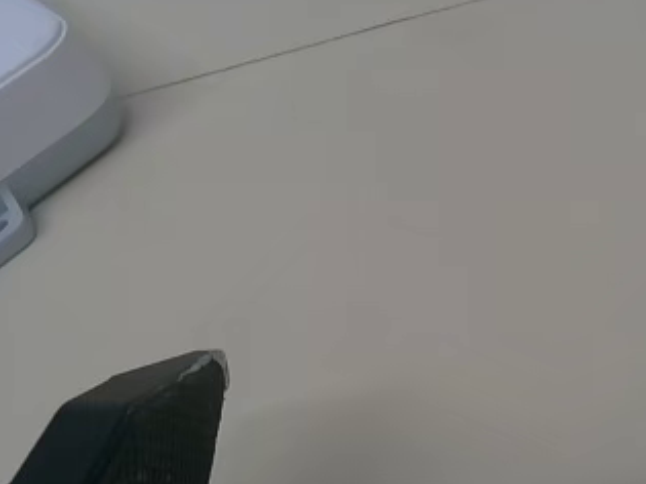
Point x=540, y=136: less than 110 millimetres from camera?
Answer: no
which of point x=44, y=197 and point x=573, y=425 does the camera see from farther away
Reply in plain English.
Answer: Between point x=573, y=425 and point x=44, y=197, the one that lies farther from the camera is point x=44, y=197.
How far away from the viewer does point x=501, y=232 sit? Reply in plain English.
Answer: From the lens, point x=501, y=232 is about 132 millimetres away.
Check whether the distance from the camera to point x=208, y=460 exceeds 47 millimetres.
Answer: yes
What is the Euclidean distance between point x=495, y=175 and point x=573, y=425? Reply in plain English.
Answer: The Euclidean distance from point x=495, y=175 to point x=573, y=425 measures 55 millimetres.
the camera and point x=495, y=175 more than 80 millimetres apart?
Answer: yes
